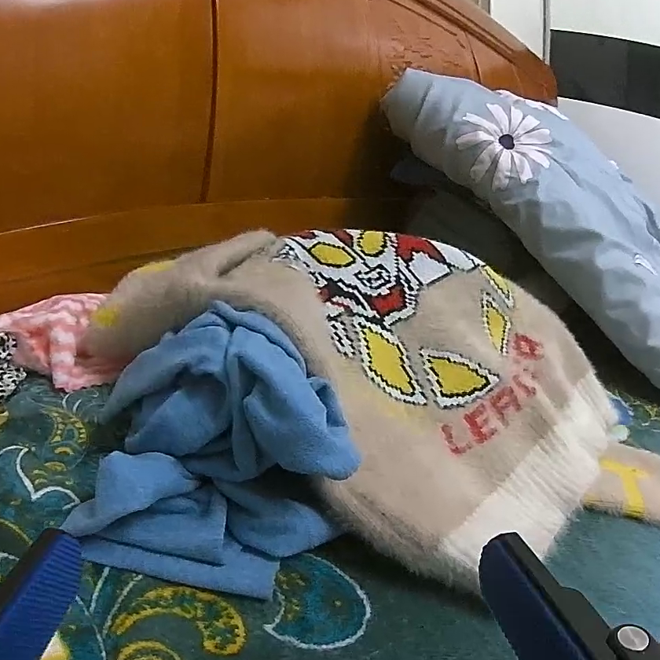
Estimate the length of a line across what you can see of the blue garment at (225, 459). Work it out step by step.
Physical size ≈ 13.6 cm
Endpoints: (181, 581), (274, 324)
Size in the image = √((274 - 181)² + (581 - 324)²) = 273 px
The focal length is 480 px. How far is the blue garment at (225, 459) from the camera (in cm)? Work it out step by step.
Distance from the camera = focal length × physical size / size in the image = 480 × 13.6 / 273 = 23.9 cm
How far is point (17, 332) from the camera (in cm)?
34.8
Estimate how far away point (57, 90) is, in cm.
34.6
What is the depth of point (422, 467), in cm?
26.8
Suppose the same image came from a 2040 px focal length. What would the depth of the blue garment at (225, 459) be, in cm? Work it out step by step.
Distance from the camera = focal length × physical size / size in the image = 2040 × 13.6 / 273 = 101.6 cm
